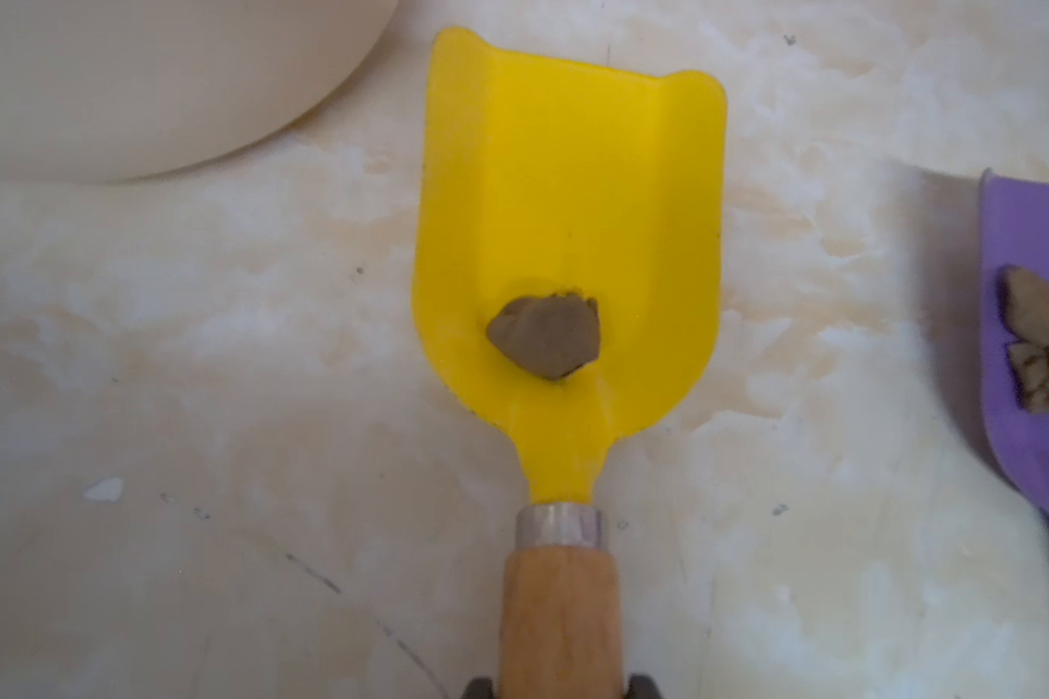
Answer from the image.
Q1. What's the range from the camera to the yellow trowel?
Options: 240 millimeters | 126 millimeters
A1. 126 millimeters

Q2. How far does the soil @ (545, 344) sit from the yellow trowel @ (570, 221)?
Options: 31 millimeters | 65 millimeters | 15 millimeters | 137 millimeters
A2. 31 millimeters

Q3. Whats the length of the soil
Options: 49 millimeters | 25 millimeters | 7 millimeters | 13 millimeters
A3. 25 millimeters

